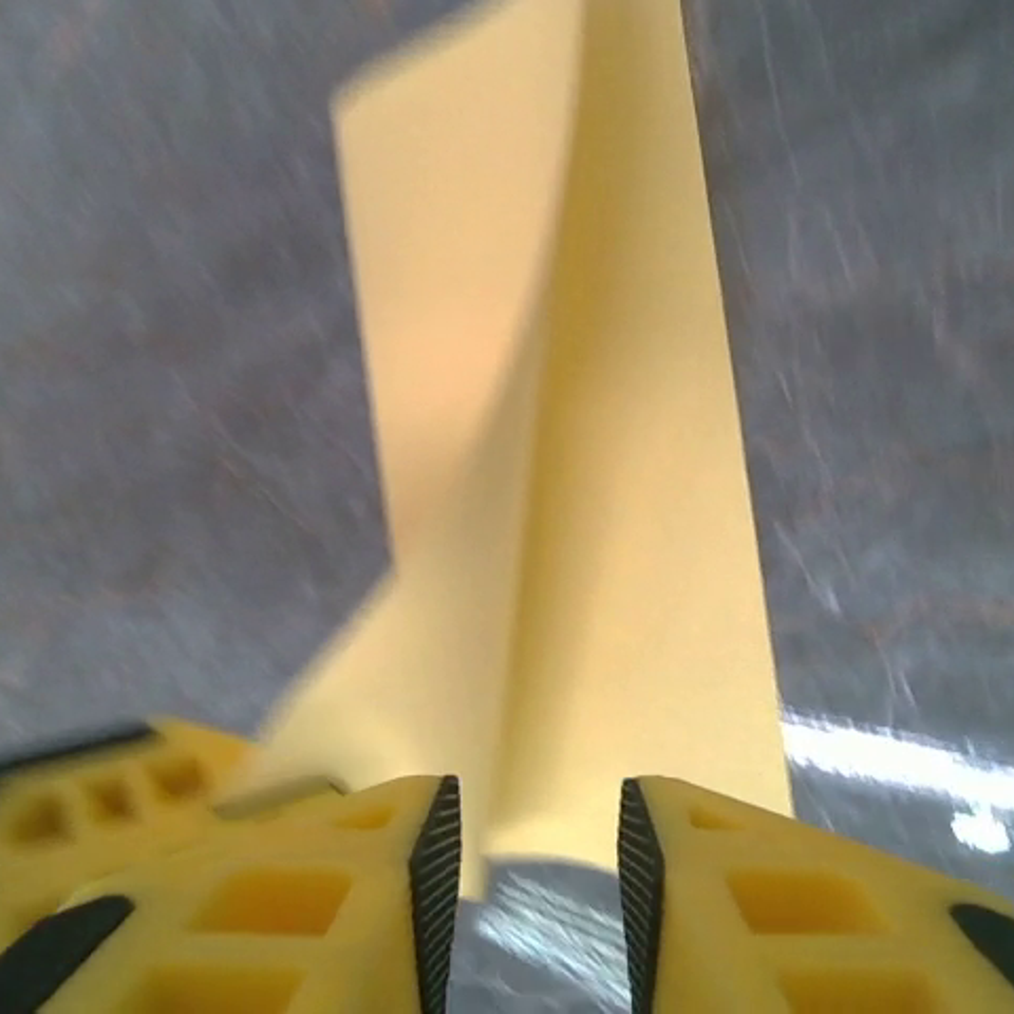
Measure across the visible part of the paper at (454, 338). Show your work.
Actual size ≈ 19.7 cm
Edge pixels: (415, 47), (524, 855)
Size in the image = √((524 - 415)² + (855 - 47)²) = 815 px
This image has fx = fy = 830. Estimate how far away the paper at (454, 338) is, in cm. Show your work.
Depth = focal length × actual size / size in the image = 830 × 19.7 / 815 = 20.1 cm
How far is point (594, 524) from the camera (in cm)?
17.9
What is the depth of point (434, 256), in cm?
19.3
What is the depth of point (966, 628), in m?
0.14
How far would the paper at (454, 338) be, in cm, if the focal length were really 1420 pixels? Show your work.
Depth = focal length × actual size / size in the image = 1420 × 19.7 / 815 = 34.3 cm
